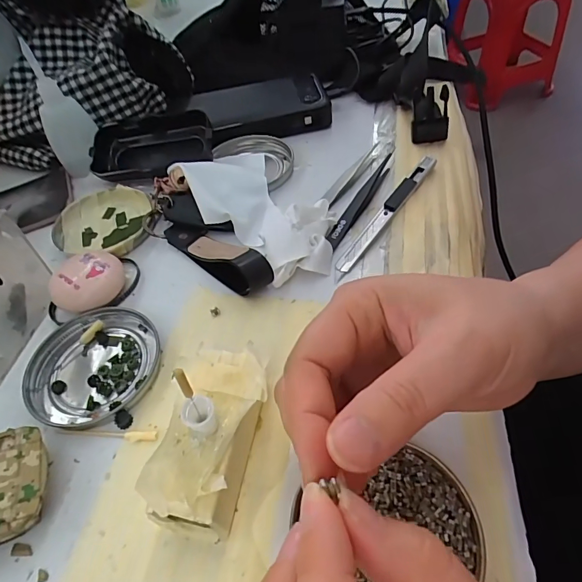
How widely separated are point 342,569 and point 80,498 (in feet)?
0.551

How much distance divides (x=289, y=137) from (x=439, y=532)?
0.331 m

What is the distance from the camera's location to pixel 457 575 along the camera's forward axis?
0.105 metres

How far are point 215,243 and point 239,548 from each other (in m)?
0.192

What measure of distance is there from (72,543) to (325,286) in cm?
19.5

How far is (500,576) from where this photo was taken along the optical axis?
0.570ft

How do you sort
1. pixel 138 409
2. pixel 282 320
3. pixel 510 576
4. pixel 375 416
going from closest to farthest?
pixel 375 416, pixel 510 576, pixel 138 409, pixel 282 320

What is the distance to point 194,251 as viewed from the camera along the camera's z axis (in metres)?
0.304

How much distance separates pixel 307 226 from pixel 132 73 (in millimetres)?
259

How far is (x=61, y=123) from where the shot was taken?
0.360 m

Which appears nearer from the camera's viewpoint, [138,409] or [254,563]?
[254,563]

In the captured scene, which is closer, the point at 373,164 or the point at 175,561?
the point at 175,561

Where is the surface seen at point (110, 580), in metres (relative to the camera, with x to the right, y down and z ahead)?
(-0.081, 0.130, 0.187)

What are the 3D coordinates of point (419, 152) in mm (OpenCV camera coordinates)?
(109, -117, 352)

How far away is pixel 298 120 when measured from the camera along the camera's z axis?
389mm

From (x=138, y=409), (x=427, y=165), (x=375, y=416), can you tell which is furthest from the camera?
(x=427, y=165)

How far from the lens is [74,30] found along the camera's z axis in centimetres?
39.4

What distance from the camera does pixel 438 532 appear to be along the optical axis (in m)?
0.179

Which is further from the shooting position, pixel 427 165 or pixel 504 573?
pixel 427 165

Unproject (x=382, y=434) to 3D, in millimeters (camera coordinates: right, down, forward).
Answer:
(27, 42, 122)

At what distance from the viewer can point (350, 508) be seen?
0.112 meters

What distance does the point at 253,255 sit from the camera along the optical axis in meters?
0.271

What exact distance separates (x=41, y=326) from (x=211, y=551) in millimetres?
186
